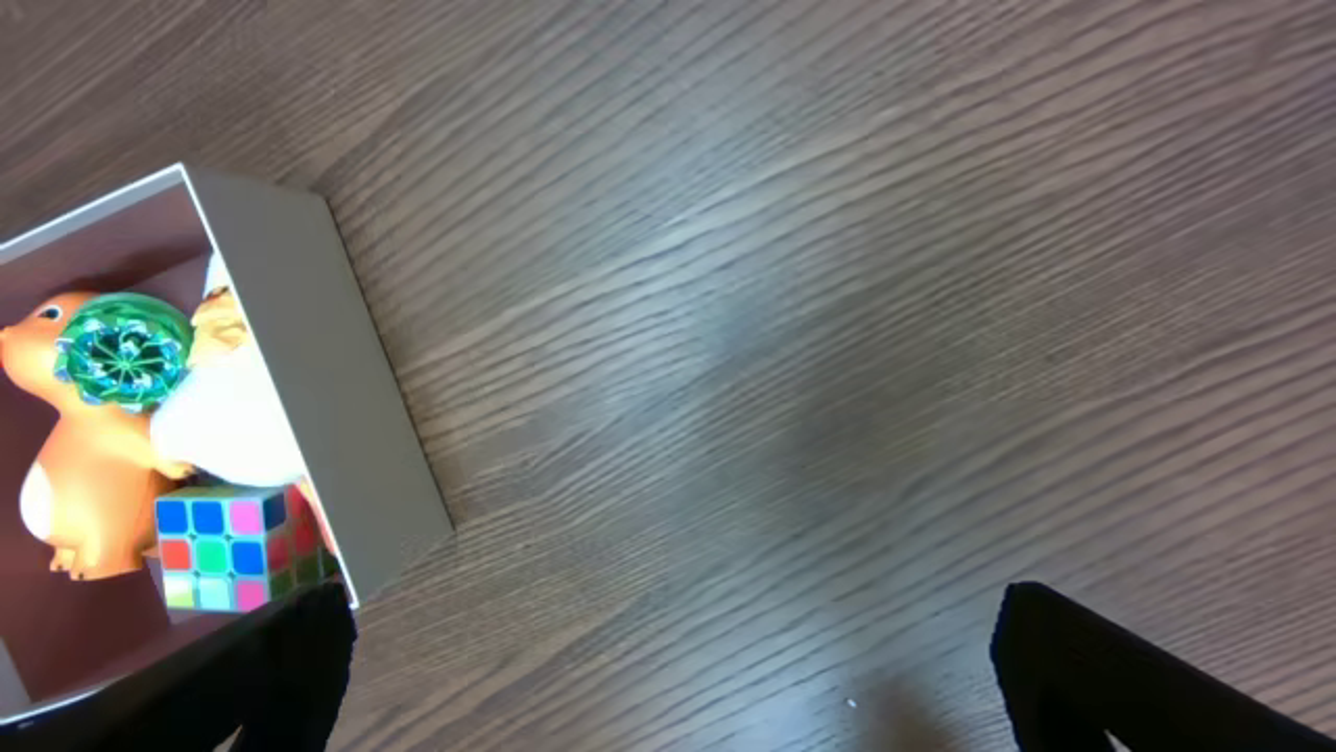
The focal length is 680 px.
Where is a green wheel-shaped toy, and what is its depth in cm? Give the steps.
Position in the image: (122, 345)
Opposite edges: (62, 338), (185, 363)
Span in the image = √((185 - 62)² + (363 - 338)²) = 126 px
Actual span ≈ 5.8 cm
Distance = focal length · actual span / span in the image = 680 · 5.8 / 126 = 31.3 cm
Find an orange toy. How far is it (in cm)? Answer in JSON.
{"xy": [99, 473], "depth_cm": 31.7}
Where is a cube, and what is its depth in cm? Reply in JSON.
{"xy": [243, 552], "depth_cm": 31.7}
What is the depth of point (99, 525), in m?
0.317
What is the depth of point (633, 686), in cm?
36.0
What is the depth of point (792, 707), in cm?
34.9
